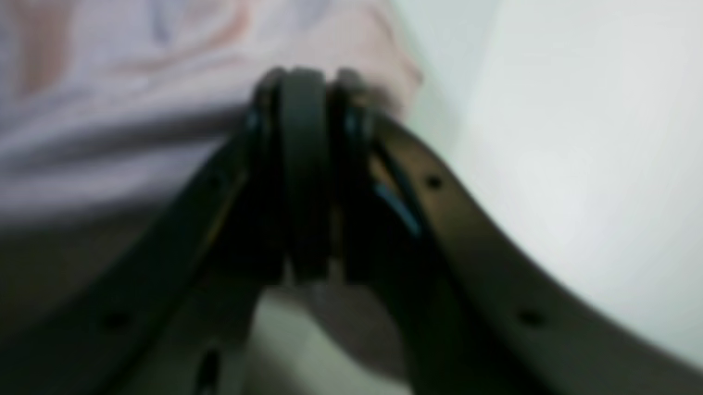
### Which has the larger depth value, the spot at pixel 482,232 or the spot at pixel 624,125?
The spot at pixel 624,125, by depth.

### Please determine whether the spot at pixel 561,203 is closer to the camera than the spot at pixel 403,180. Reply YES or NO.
NO

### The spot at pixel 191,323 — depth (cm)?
That's 6.6 centimetres.

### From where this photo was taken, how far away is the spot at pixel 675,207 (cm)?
Somewhere near 25.6 centimetres.

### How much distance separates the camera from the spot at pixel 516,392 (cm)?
Roughly 5.6 centimetres from the viewpoint.

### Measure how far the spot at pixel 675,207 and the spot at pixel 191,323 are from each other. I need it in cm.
I get 26.0 centimetres.

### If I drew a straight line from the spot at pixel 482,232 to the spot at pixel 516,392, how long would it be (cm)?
Roughly 2.3 centimetres.

